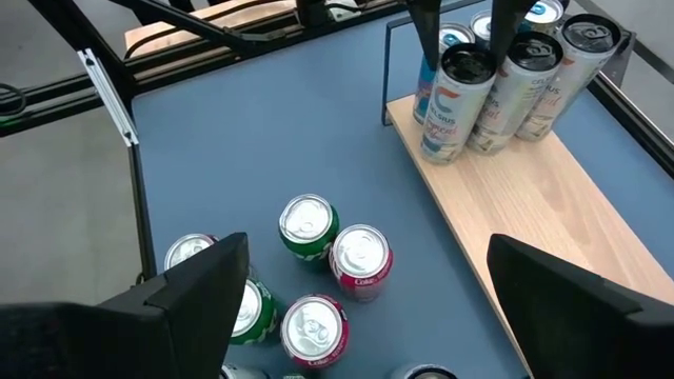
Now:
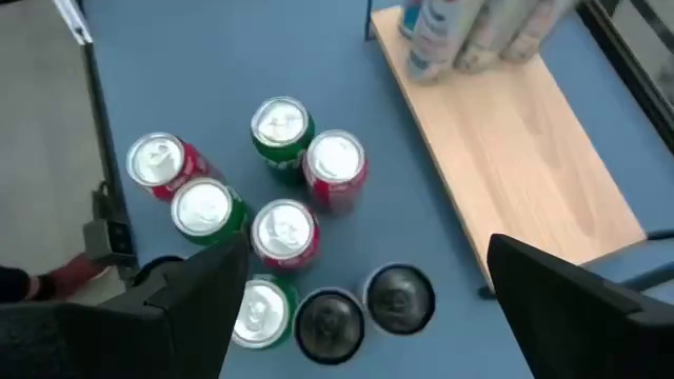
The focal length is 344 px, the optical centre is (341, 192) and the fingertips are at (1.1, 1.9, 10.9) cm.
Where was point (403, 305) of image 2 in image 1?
out of view
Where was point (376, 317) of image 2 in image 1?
out of view
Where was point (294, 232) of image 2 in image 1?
[323, 330]
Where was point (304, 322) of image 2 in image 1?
out of view
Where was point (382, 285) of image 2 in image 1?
out of view
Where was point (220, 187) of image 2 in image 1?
[251, 286]
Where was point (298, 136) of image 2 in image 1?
[323, 232]
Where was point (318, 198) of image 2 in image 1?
[345, 290]
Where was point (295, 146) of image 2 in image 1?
[321, 242]
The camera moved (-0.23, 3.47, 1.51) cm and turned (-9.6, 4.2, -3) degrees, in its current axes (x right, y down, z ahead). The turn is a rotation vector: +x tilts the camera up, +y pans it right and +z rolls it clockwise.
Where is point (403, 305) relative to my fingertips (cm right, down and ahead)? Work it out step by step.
In image 1: out of view, so can't triangulate
Depth by eye ≈ 26.4 cm
Right of the camera = (x − centre x) × depth ÷ focal length = (403 − 341) × 26.4 ÷ 344 = 4.8 cm
Down from the camera = (y − centre y) × depth ÷ focal length = (305 − 192) × 26.4 ÷ 344 = 8.7 cm
From the fingertips = (right, down, depth) − fingertips = (4.8, 8.7, 26.4) − (1.1, 1.9, 10.9) = (3.7, 6.8, 15.5) cm
Between the fingers? no
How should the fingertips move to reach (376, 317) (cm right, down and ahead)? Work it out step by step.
In image 1: out of view, so can't triangulate
Depth by eye ≈ 26.1 cm
Right of the camera = (x − centre x) × depth ÷ focal length = (376 − 341) × 26.1 ÷ 344 = 2.7 cm
Down from the camera = (y − centre y) × depth ÷ focal length = (317 − 192) × 26.1 ÷ 344 = 9.5 cm
From the fingertips = (right, down, depth) − fingertips = (2.7, 9.5, 26.1) − (1.1, 1.9, 10.9) = (1.6, 7.6, 15.2) cm
Between the fingers? no
